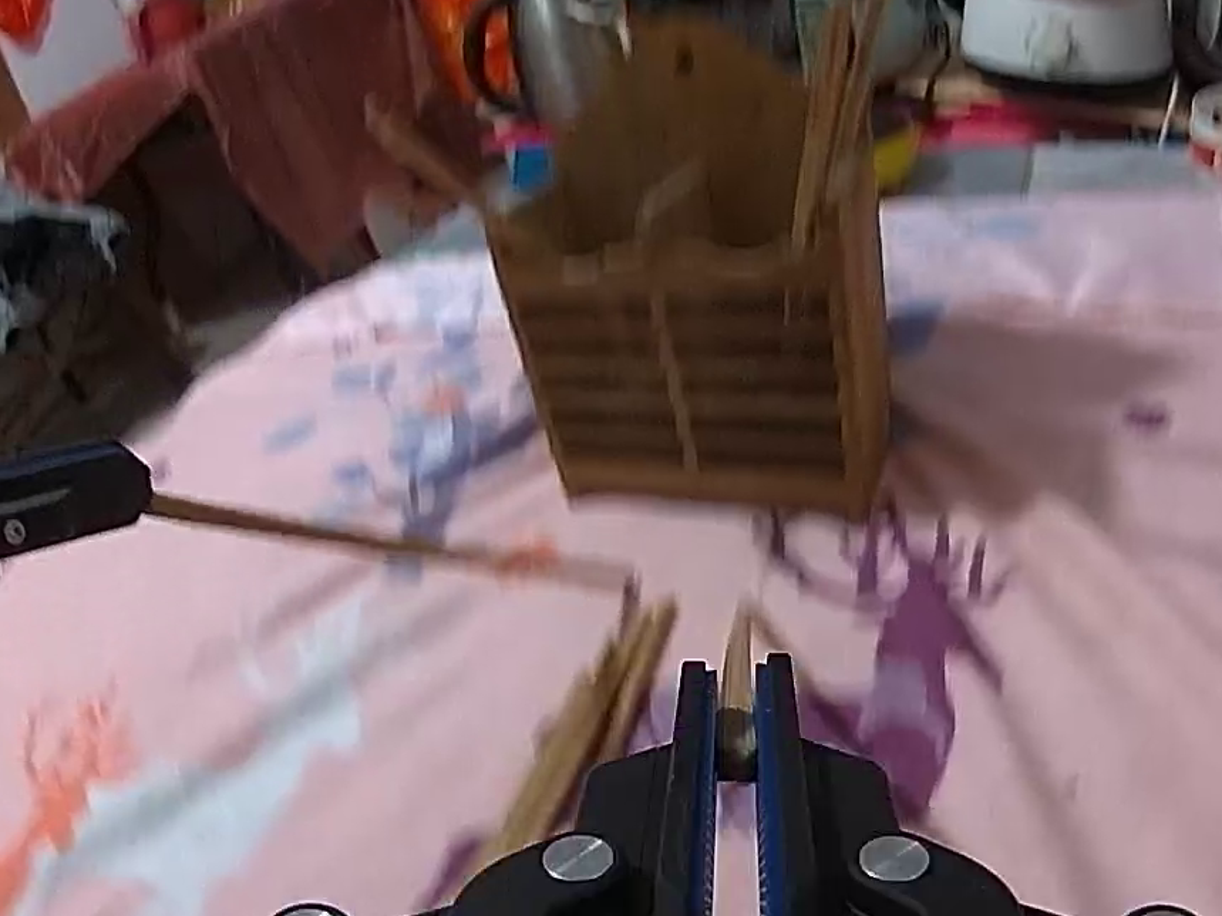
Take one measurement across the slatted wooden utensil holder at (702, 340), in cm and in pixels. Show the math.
True span ~ 20.0 cm
Edge pixels: (687, 20), (687, 498)
Span in pixels = 498 - 20 = 478 px
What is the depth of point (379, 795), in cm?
27.5
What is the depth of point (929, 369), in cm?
42.7
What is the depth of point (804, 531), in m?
0.35
